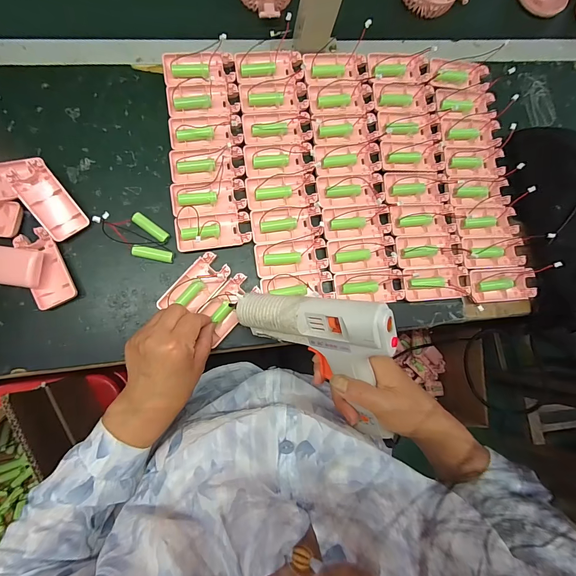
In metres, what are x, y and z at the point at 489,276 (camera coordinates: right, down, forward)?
(0.274, -0.017, 0.450)

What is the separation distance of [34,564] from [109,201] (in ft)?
1.216

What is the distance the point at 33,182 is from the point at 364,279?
43.4 centimetres

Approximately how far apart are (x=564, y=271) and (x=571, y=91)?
0.310 m

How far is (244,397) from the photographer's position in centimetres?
41.9

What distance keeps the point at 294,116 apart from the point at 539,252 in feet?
1.279

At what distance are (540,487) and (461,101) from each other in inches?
19.67

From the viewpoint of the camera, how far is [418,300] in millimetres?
442

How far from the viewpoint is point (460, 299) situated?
46.6 centimetres

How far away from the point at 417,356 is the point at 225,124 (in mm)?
875

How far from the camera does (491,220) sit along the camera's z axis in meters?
0.463

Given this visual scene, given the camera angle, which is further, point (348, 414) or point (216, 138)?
point (216, 138)

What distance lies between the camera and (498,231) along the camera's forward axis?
476 millimetres

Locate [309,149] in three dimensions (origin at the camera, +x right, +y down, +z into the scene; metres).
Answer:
(0.030, -0.191, 0.434)

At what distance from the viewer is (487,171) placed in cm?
48.1

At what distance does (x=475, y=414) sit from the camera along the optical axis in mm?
1023

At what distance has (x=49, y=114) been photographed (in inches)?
15.69

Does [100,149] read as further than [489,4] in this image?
No

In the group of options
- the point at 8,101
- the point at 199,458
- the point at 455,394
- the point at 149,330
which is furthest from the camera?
the point at 455,394

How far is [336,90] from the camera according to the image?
45.3 cm

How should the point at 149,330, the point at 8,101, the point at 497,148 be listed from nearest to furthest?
the point at 149,330 → the point at 8,101 → the point at 497,148

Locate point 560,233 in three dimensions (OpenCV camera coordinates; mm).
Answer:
(358, -73, 436)

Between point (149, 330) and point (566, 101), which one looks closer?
point (149, 330)
